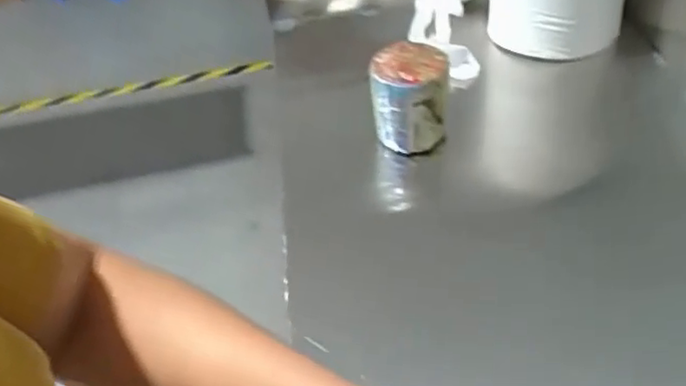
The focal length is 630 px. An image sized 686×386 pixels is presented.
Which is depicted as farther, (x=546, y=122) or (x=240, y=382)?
(x=546, y=122)

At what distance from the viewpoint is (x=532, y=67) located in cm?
82.4

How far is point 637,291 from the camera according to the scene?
1035 millimetres

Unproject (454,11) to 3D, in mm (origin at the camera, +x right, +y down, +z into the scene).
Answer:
(158, -256, 868)

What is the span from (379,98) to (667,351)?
72.0 centimetres

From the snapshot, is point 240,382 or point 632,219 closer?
point 240,382

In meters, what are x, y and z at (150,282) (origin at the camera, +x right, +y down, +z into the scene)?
(-0.111, 0.052, 0.381)

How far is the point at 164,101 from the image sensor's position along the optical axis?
278.8 centimetres

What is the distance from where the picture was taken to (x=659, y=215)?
95.3cm

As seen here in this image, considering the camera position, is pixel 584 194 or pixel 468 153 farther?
pixel 584 194

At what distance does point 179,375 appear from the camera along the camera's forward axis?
1.122 feet

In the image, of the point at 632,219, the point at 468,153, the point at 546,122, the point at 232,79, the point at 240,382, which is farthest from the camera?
the point at 232,79

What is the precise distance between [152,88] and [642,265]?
2276 mm

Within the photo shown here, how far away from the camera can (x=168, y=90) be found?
9.075ft

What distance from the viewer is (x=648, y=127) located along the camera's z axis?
85.1 centimetres

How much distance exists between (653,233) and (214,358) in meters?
0.856

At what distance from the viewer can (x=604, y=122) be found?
865mm

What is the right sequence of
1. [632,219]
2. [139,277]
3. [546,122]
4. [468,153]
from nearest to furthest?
[139,277] → [468,153] → [546,122] → [632,219]

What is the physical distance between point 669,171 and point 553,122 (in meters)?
0.185

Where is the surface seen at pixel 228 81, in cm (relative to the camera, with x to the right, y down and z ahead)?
(-45.2, -44.9, 255.9)

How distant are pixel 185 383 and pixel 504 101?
0.660 m

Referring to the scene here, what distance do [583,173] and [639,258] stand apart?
22.4 centimetres

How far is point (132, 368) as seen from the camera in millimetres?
358
